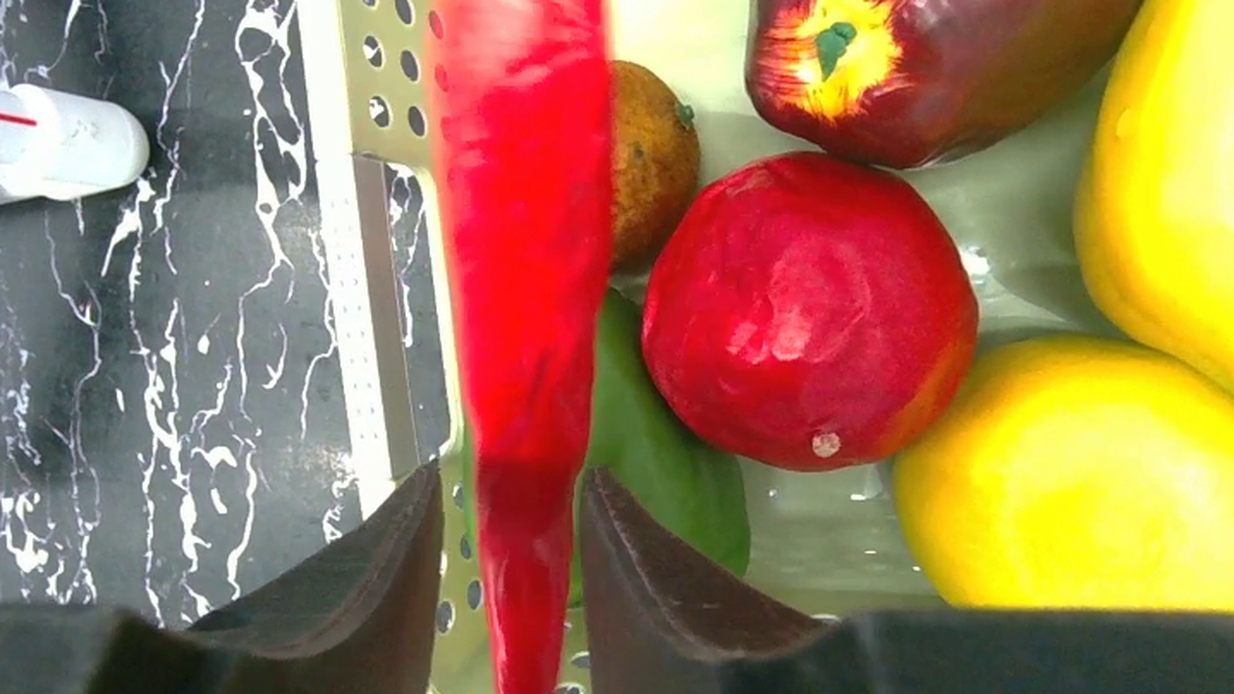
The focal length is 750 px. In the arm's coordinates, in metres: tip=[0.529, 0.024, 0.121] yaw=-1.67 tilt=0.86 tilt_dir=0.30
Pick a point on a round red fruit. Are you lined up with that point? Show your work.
Round red fruit: at (803, 306)
Going straight down, the gripper lands at: (511, 477)
Error right in the picture ≈ 0.053 m
Error up in the picture ≈ 0.034 m
Picture right, in the arm's axes = (cos(yaw), sin(yaw)) = (cos(-1.67), sin(-1.67)) = (-0.099, -0.995)
Picture up, in the arm's axes = (-sin(yaw), cos(yaw)) = (0.995, -0.099)
Move = error right × picture right + error up × picture up = 0.053 × (-0.099, -0.995) + 0.034 × (0.995, -0.099) = (0.029, -0.056) m
Target = tip + move = (0.529, 0.024) + (0.029, -0.056) = (0.558, -0.032) m
Length of the move = √(0.029² + (-0.056)²) = 0.063 m
Lined up (within 0.02 m)? 0.063 ≥ 0.02, so no
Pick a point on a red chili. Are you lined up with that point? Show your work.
Red chili: at (523, 219)
Going straight down, the gripper lands at: (511, 477)
Error right in the picture ≈ 0.009 m
Error up in the picture ≈ 0.049 m
Picture right, in the arm's axes = (cos(yaw), sin(yaw)) = (cos(-1.67), sin(-1.67)) = (-0.099, -0.995)
Picture up, in the arm's axes = (-sin(yaw), cos(yaw)) = (0.995, -0.099)
Move = error right × picture right + error up × picture up = 0.009 × (-0.099, -0.995) + 0.049 × (0.995, -0.099) = (0.048, -0.014) m
Target = tip + move = (0.529, 0.024) + (0.048, -0.014) = (0.577, 0.010) m
Length of the move = √(0.048² + (-0.014)²) = 0.050 m
Lined up (within 0.02 m)? 0.050 ≥ 0.02, so no
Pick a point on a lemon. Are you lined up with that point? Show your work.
Lemon: at (1081, 478)
Going straight down, the gripper lands at: (511, 477)
Error right in the picture ≈ 0.107 m
Error up in the picture ≈ 0.000 m
Picture right, in the arm's axes = (cos(yaw), sin(yaw)) = (cos(-1.67), sin(-1.67)) = (-0.099, -0.995)
Picture up, in the arm's axes = (-sin(yaw), cos(yaw)) = (0.995, -0.099)
Move = error right × picture right + error up × picture up = 0.107 × (-0.099, -0.995) + 0.000 × (0.995, -0.099) = (-0.011, -0.106) m
Target = tip + move = (0.529, 0.024) + (-0.011, -0.106) = (0.518, -0.082) m
Length of the move = √((-0.011)² + (-0.106)²) = 0.107 m
Lined up (within 0.02 m)? 0.107 ≥ 0.02, so no
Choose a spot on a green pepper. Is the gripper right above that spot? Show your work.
Green pepper: at (669, 459)
Going straight down, the gripper lands at: (511, 477)
Error right in the picture ≈ 0.023 m
Error up in the picture ≈ -0.002 m
Picture right, in the arm's axes = (cos(yaw), sin(yaw)) = (cos(-1.67), sin(-1.67)) = (-0.099, -0.995)
Picture up, in the arm's axes = (-sin(yaw), cos(yaw)) = (0.995, -0.099)
Move = error right × picture right + error up × picture up = 0.023 × (-0.099, -0.995) + (-0.002) × (0.995, -0.099) = (-0.004, -0.023) m
Target = tip + move = (0.529, 0.024) + (-0.004, -0.023) = (0.525, 0.001) m
Length of the move = √((-0.004)² + (-0.023)²) = 0.023 m
Lined up (within 0.02 m)? 0.023 ≥ 0.02, so no
